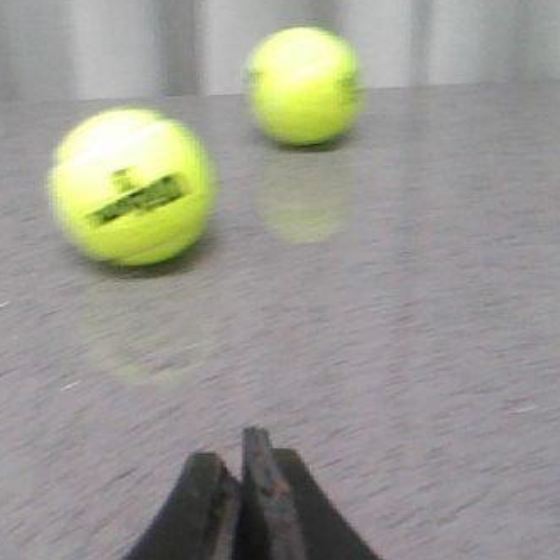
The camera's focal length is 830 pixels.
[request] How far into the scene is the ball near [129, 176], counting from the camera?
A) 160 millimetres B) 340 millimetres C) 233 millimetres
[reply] B
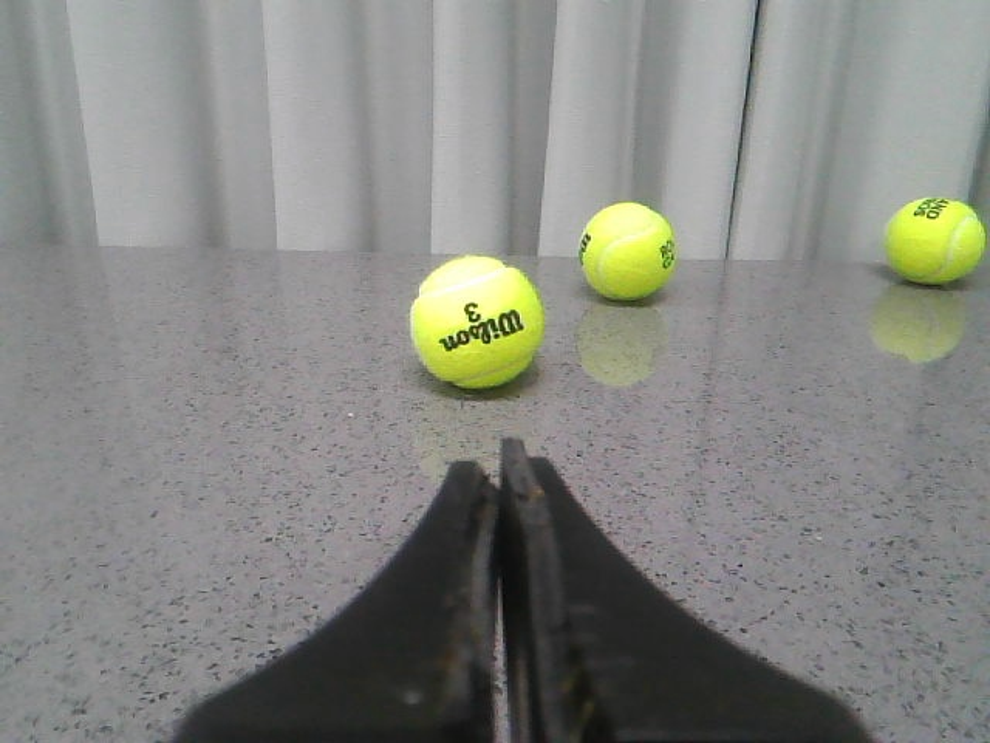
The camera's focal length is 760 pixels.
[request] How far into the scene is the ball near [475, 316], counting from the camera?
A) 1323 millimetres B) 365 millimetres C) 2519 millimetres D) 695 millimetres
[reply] B
